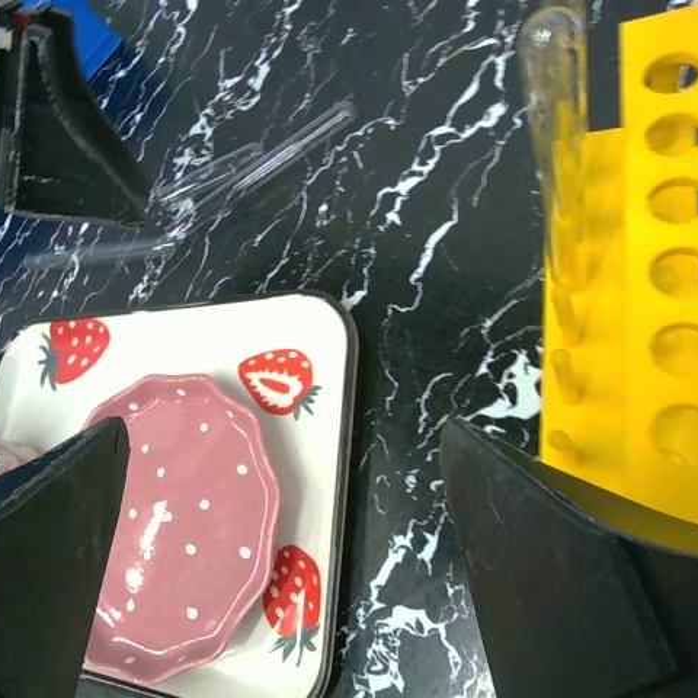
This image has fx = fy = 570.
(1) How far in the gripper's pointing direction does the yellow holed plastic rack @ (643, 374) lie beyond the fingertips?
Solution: About 50 mm.
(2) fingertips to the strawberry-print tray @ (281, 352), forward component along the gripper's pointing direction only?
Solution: Something like 174 mm.
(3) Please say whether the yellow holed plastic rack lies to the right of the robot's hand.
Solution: Yes.
